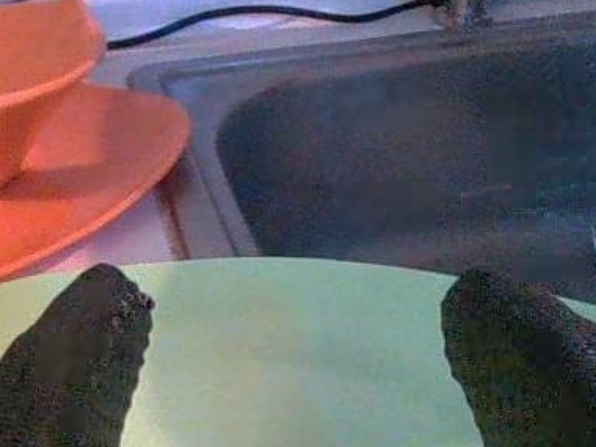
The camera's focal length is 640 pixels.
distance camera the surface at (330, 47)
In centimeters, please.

Depth: 45.8 cm.

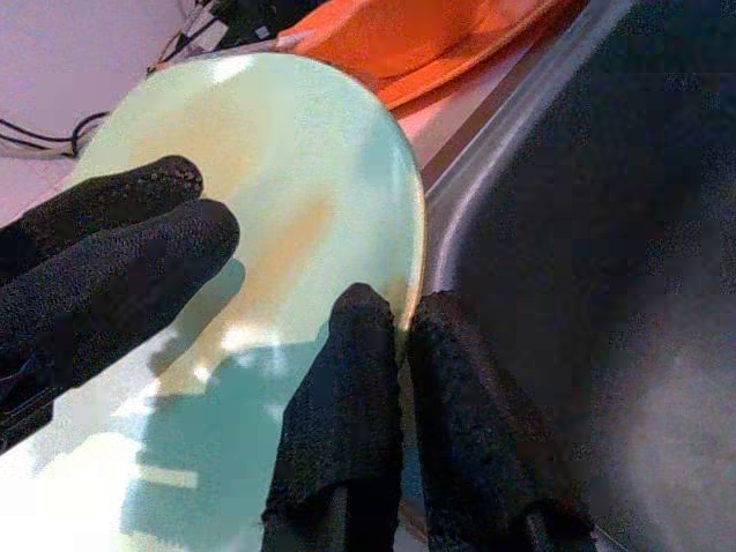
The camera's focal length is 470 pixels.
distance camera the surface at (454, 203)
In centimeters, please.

Depth: 18.6 cm.

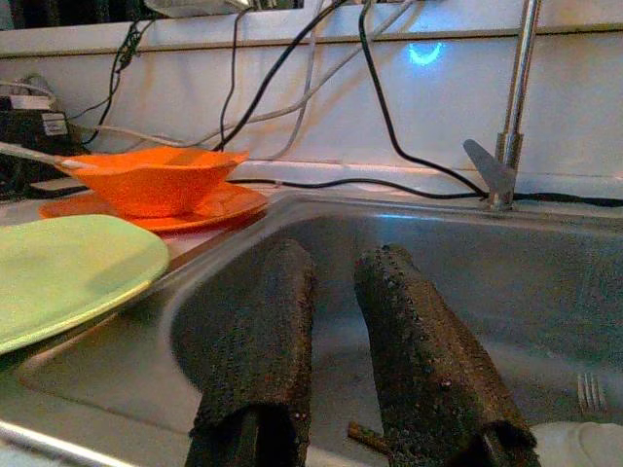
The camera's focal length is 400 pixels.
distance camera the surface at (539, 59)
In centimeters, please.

Depth: 45.2 cm.

